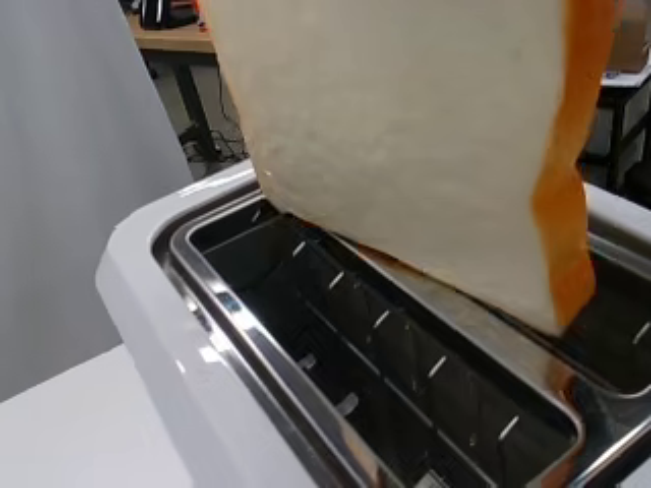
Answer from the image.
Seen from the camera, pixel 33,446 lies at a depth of 0.461 m.
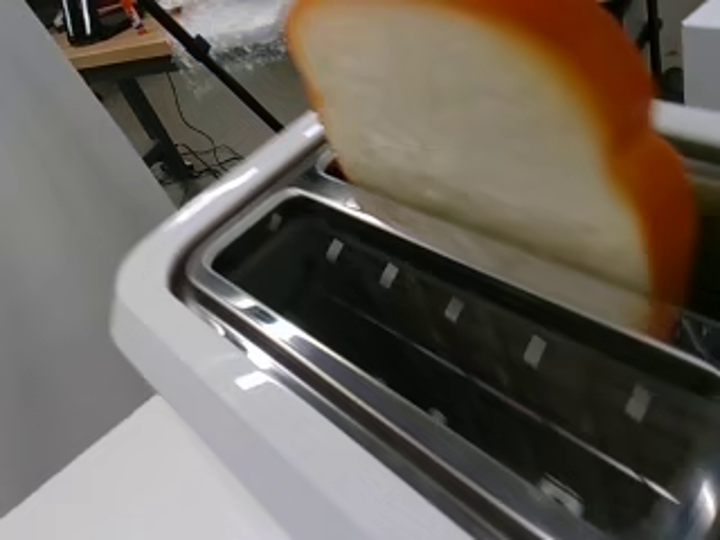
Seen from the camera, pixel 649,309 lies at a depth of 0.147 m.
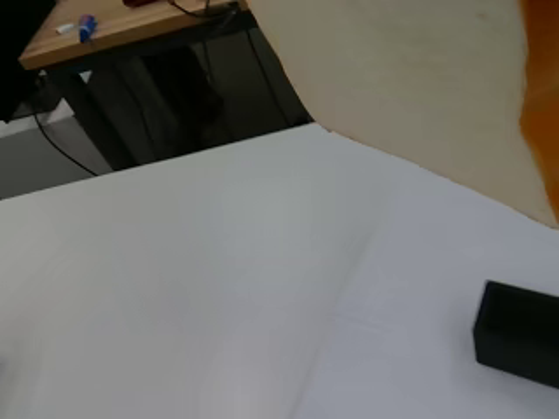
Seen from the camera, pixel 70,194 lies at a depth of 0.656 m.
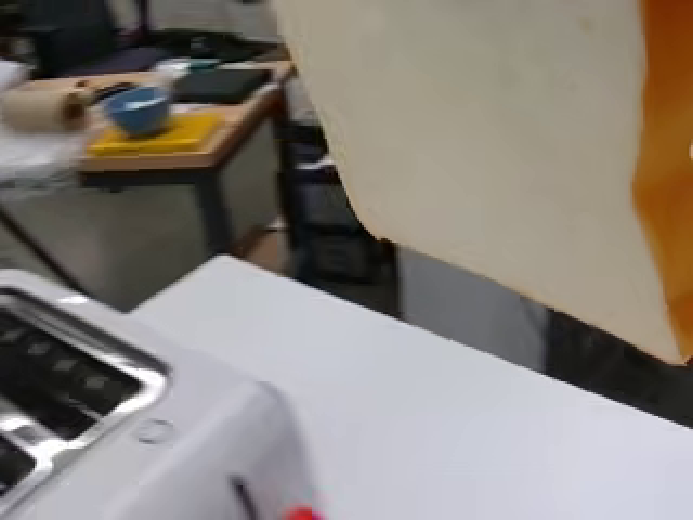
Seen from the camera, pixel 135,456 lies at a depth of 0.244 m.
